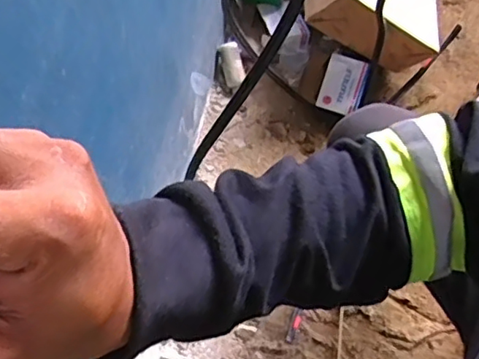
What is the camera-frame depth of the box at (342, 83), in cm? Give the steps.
Opposite edges: (352, 56), (333, 113)
Physical size across the line of sight ≈ 10.5 cm
Apparent size = √((352 − 333)² + (113 − 56)²) = 60 px
Focal length ≈ 580 px
Depth = focal length × physical size ÷ apparent size = 580 × 10.5 ÷ 60 = 101.5 cm
